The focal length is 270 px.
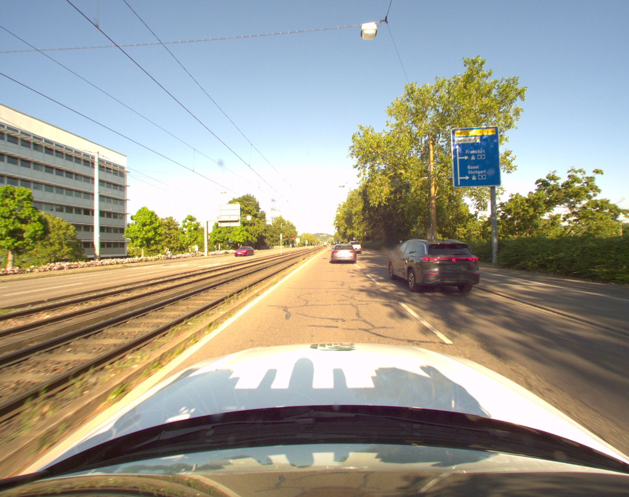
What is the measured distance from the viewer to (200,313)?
22.6 feet

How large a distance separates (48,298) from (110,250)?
66.7 m

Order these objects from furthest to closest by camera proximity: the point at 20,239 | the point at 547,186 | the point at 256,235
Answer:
the point at 256,235 > the point at 20,239 > the point at 547,186

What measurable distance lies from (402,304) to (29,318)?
942 centimetres

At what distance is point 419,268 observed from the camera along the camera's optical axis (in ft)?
24.4

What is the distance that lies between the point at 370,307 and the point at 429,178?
21.6 metres

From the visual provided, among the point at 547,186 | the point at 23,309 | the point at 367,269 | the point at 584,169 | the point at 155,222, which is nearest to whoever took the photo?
the point at 23,309

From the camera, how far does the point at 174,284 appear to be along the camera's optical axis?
42.8 ft

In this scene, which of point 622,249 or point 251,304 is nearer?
point 251,304

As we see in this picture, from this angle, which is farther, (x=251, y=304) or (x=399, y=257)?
(x=399, y=257)

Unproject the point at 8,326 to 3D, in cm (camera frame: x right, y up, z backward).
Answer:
(-690, -175, -661)

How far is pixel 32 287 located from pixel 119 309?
1083 centimetres

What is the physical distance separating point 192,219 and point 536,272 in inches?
1808

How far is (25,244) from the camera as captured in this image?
73.7 ft

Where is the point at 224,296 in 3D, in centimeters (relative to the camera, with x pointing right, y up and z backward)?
(-303, -160, -953)

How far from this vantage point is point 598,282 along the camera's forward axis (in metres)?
8.71

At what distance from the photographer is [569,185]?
1879cm

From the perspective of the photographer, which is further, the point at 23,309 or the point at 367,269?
the point at 367,269

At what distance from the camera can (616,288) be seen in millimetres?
7577

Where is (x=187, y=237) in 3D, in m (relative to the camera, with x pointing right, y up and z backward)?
(-20.56, 1.81, -45.58)

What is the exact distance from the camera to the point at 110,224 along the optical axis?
6565cm

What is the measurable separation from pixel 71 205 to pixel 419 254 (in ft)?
233

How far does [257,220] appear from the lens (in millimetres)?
74980
